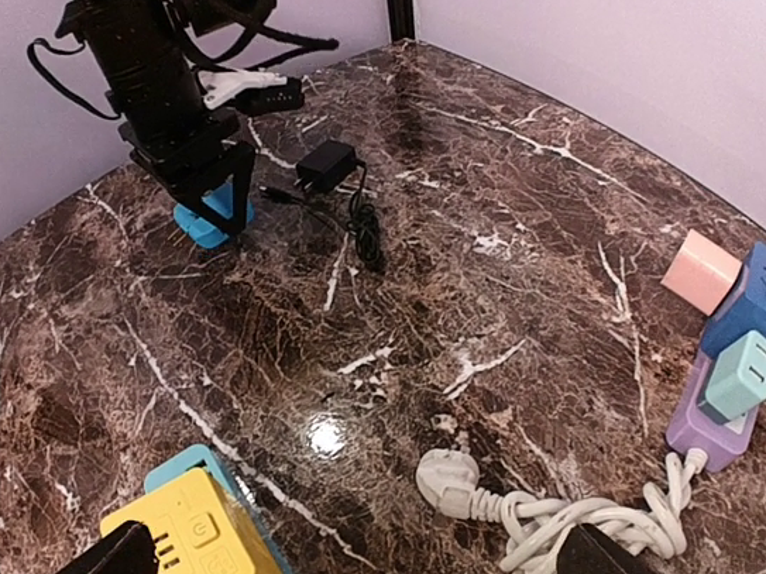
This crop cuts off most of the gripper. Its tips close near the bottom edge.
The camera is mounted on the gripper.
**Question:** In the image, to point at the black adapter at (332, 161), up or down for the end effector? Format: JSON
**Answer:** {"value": "up"}

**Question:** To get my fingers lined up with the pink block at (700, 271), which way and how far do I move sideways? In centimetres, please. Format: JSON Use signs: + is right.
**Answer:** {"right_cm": 21.4}

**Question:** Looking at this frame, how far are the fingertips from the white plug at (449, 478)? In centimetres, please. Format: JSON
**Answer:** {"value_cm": 15.7}

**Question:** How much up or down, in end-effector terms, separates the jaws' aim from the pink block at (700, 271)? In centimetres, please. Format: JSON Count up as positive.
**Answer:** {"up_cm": 0.3}

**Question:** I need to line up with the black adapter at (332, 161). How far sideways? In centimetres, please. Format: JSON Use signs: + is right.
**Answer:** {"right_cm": -2.5}

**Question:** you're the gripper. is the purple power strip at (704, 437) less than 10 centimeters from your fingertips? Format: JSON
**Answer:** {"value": false}

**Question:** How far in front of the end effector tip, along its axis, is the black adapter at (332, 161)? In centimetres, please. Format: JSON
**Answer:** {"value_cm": 38.7}

